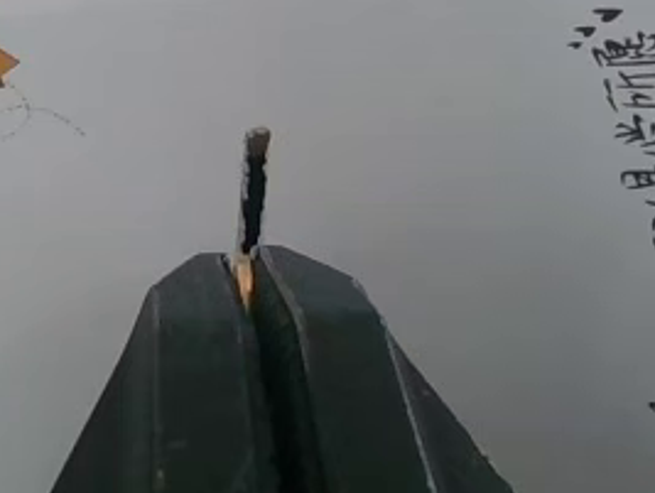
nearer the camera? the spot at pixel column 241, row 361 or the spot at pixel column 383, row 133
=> the spot at pixel column 241, row 361
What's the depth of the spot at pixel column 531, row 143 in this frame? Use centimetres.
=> 13.8cm
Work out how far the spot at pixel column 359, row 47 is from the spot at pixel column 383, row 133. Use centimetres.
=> 2.1cm
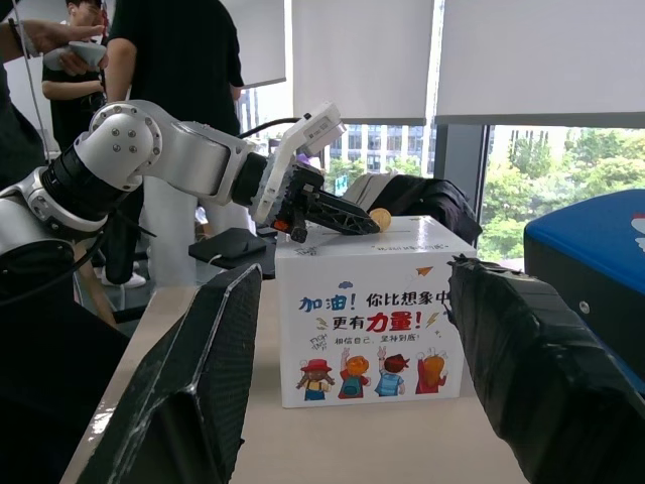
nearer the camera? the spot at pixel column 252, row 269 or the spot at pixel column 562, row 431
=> the spot at pixel column 562, row 431
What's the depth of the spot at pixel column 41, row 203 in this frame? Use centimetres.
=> 31.3cm
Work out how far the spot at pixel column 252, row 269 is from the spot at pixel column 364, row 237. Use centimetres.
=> 25.4cm
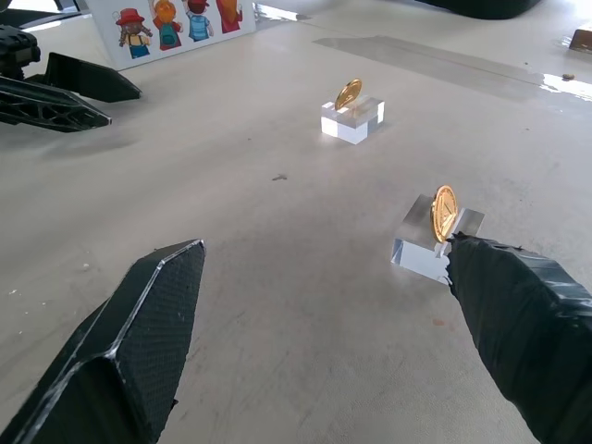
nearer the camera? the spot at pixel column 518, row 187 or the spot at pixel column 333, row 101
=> the spot at pixel column 518, row 187
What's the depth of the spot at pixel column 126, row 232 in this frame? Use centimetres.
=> 19.4cm
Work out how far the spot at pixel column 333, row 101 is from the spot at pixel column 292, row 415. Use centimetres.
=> 23.1cm
